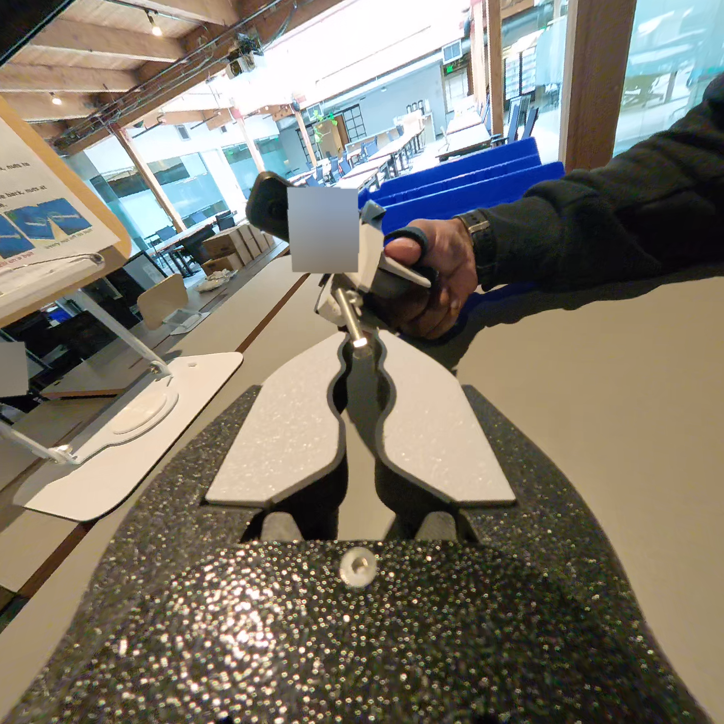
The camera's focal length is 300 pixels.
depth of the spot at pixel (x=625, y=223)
Close to 26.4 cm.
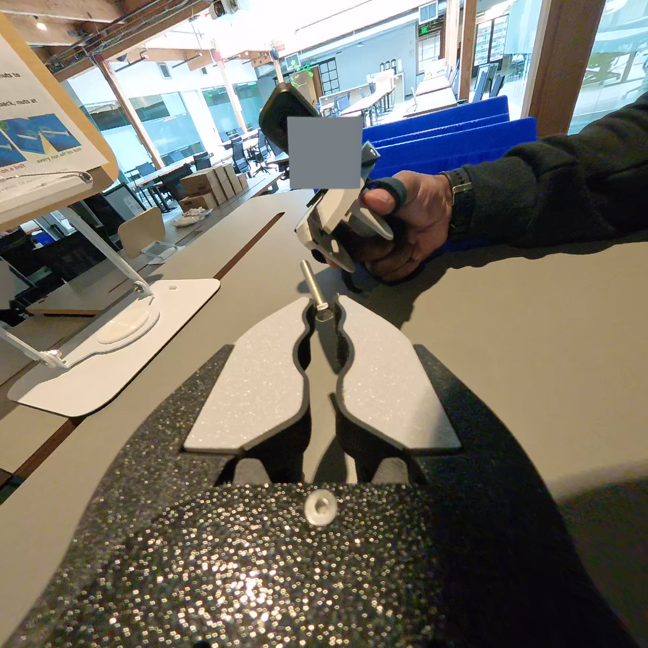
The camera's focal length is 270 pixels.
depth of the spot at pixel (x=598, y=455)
Close to 14.3 cm.
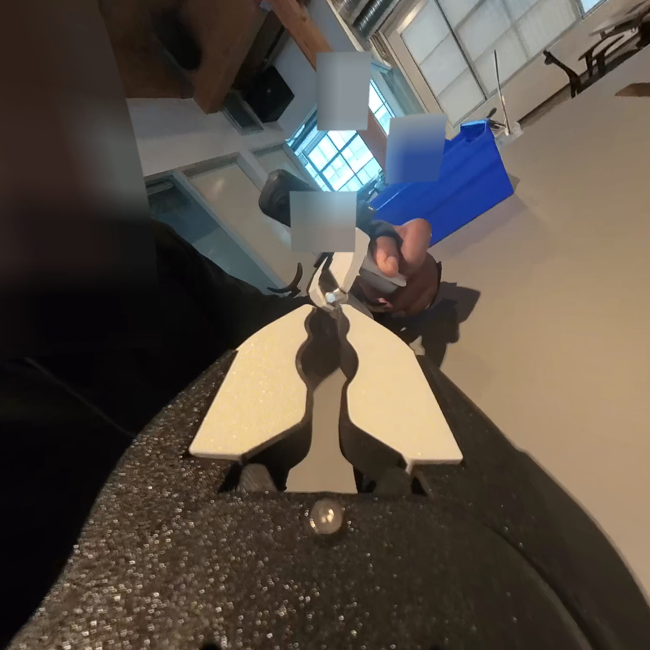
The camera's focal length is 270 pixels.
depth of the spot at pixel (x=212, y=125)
Close to 300.0 cm.
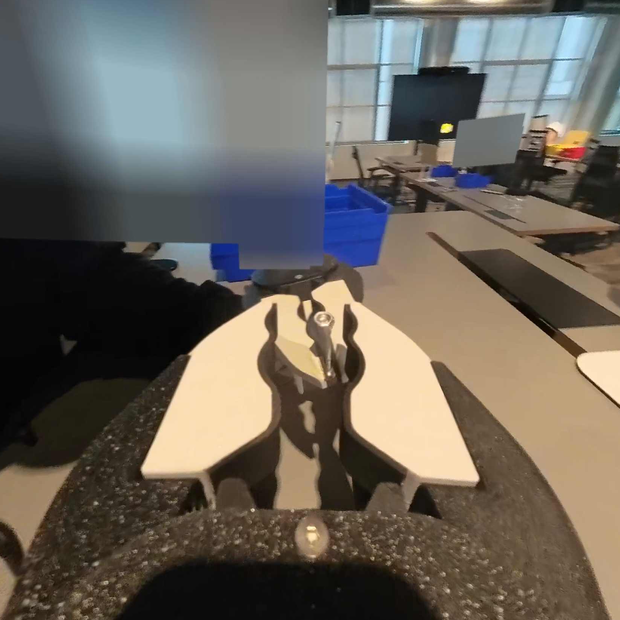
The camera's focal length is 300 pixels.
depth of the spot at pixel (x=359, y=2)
Close to 481.3 cm.
